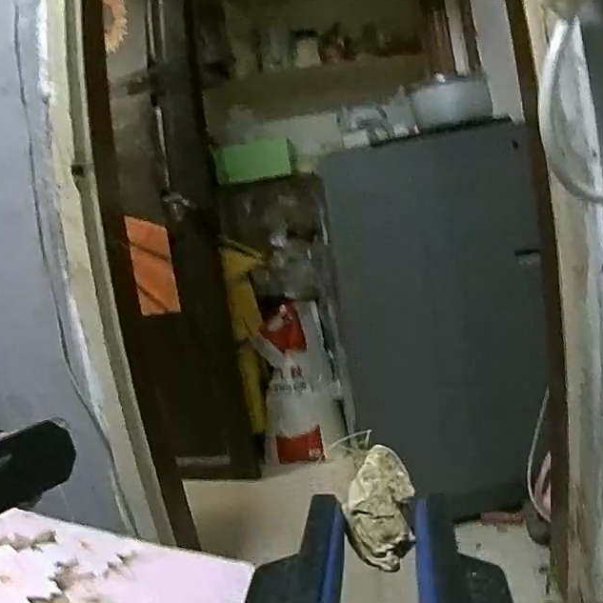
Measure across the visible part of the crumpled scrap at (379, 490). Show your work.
Actual size ~ 2.8 cm
Edge pixels: (375, 567), (382, 444)
Size in pixels = sqrt((382 - 375)**2 + (567 - 444)**2) = 123 px
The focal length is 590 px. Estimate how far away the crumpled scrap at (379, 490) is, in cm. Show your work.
Depth = focal length * actual size / size in pixels = 590 * 2.8 / 123 = 13.4 cm
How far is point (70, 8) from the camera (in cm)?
66.8
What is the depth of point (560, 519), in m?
0.981
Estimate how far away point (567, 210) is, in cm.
77.8
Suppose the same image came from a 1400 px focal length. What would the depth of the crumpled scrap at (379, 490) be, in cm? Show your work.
Depth = focal length * actual size / size in pixels = 1400 * 2.8 / 123 = 31.9 cm
